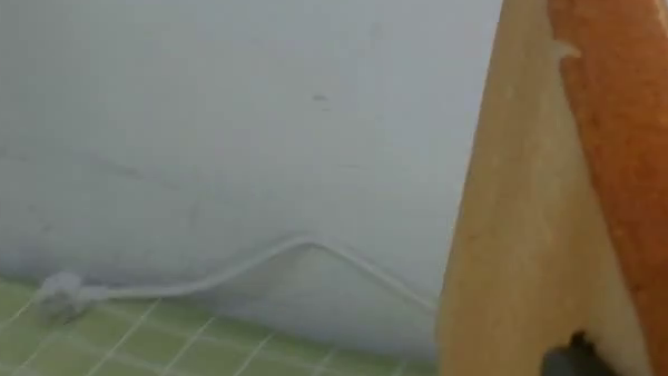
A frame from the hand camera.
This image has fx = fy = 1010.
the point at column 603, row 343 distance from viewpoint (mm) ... 112
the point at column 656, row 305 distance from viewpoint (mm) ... 103
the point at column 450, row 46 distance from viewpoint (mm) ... 533
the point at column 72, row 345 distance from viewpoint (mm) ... 720
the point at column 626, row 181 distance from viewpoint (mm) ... 121
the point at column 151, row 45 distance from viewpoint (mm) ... 617
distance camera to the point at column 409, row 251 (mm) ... 619
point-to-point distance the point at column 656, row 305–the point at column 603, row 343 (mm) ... 10
